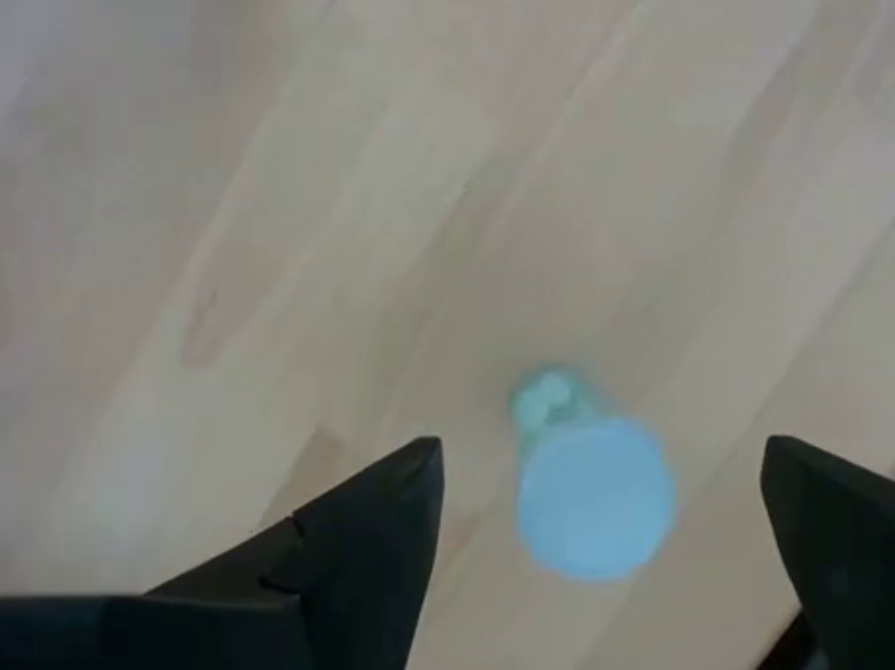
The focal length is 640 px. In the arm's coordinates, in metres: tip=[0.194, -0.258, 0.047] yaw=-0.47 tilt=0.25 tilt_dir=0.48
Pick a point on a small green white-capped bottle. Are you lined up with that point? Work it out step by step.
Small green white-capped bottle: at (584, 492)
Where the gripper would land: (598, 468)
Gap right in the image ≈ -0.004 m
Gap up in the image ≈ -0.002 m
Image right, in the arm's axes = (cos(yaw), sin(yaw)) = (cos(-0.47), sin(-0.47)) = (0.892, -0.453)
Image up, in the arm's axes = (-sin(yaw), cos(yaw)) = (0.453, 0.892)
Move = gap right × image right + gap up × image up = -0.004 × (0.892, -0.453) + (-0.002) × (0.453, 0.892) = (-0.004, 0.000) m
New position = tip + move = (0.194, -0.258) + (-0.004, 0.000) = (0.190, -0.258) m
Length of the move = √((-0.004)² + 0.000²) = 0.004 m
Lined up (within 0.02 m)? 0.004 < 0.02, so yes
